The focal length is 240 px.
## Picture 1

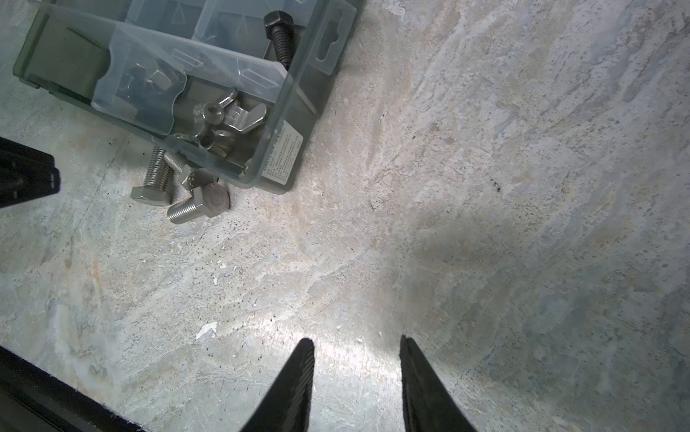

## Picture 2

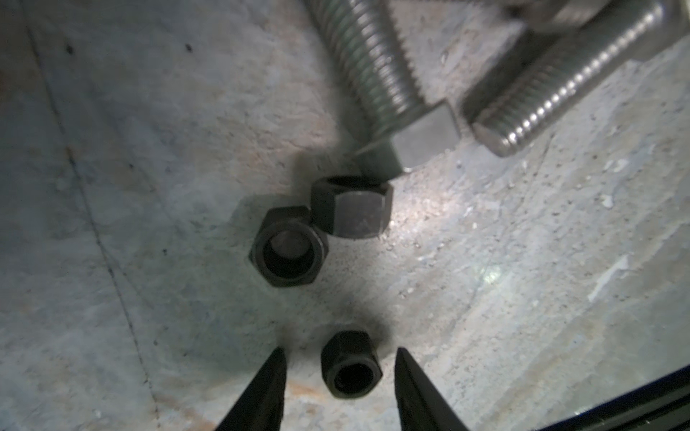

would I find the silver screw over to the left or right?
Right.
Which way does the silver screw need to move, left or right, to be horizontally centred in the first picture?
Right.
